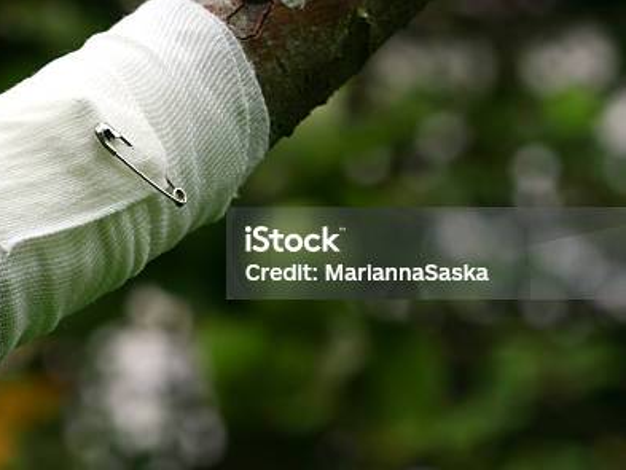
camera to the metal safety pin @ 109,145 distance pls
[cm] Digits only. 62.6
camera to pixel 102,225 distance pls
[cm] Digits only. 63.1
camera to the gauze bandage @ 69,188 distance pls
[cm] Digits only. 63.0
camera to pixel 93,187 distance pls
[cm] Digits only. 63.1
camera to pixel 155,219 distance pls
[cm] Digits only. 64.2
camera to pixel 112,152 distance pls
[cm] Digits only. 62.7
